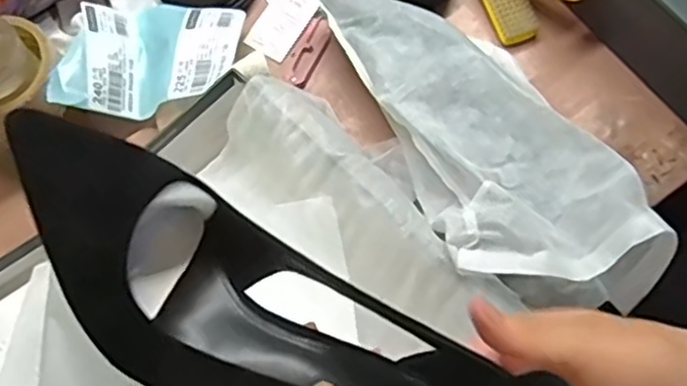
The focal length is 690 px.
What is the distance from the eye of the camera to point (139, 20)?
1.949 feet

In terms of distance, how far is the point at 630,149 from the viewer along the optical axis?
0.567m

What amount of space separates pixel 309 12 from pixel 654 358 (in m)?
0.405

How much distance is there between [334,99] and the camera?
59.4cm

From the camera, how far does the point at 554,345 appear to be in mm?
328

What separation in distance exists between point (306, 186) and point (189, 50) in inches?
6.66

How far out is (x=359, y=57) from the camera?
53.2 centimetres

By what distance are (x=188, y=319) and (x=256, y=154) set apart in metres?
0.196

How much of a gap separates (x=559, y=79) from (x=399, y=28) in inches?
6.37

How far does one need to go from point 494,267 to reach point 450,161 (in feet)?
0.256

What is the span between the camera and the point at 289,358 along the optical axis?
1.045 ft

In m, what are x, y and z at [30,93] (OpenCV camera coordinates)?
(-0.236, -0.076, 0.516)

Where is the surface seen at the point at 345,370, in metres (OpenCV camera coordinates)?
(0.001, 0.078, 0.323)

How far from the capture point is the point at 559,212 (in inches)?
17.88

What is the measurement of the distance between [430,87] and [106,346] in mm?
290

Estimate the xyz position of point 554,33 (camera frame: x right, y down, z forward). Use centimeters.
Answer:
(18.6, -14.2, 60.0)

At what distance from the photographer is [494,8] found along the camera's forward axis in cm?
59.5

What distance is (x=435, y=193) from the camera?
19.47 inches
